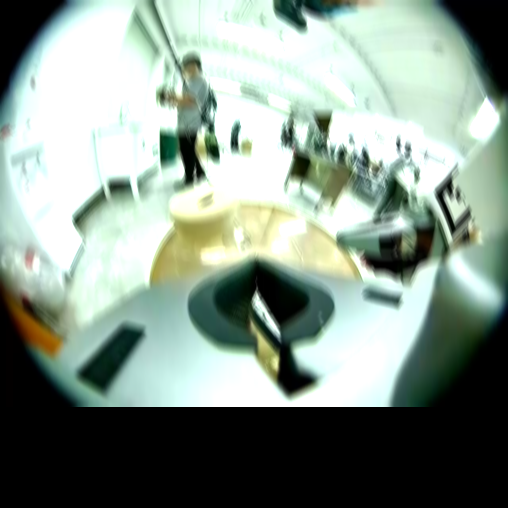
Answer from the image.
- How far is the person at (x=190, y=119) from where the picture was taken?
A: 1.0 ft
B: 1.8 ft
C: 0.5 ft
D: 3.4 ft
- D
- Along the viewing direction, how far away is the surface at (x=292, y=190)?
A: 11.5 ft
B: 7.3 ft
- B
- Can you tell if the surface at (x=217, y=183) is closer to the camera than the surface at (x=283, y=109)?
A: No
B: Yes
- B
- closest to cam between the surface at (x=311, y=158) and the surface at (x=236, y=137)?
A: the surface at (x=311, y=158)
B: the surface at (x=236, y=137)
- A
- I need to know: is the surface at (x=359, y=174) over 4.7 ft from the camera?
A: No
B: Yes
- B
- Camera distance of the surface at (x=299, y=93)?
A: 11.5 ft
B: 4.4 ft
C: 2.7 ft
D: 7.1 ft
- A
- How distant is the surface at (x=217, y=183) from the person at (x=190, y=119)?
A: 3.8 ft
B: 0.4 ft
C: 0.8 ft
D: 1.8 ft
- A
